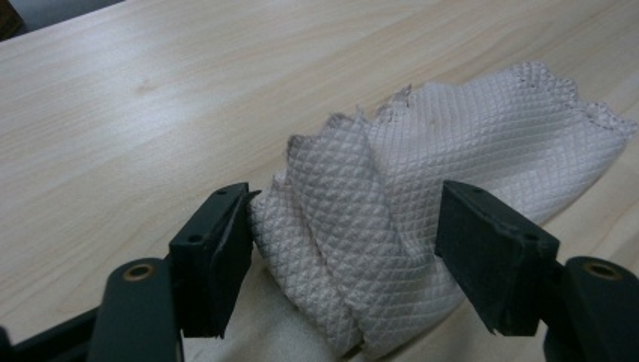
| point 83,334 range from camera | 6.2 centimeters |
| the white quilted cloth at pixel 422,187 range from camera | 9.9 centimeters |
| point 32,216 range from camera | 12.3 centimeters |
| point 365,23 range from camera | 19.2 centimeters |
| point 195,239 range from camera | 7.0 centimeters |
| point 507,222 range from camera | 7.1 centimeters |
